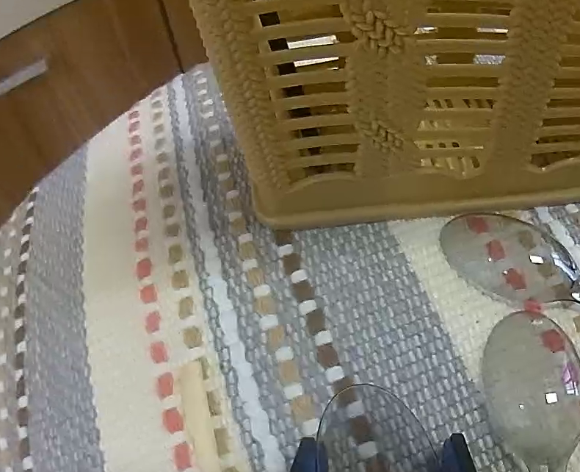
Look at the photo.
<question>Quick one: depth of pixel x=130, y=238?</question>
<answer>Approx. 191 millimetres</answer>
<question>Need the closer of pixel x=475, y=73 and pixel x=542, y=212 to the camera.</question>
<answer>Pixel x=475, y=73</answer>
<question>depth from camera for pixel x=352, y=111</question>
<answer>Approx. 133 millimetres</answer>
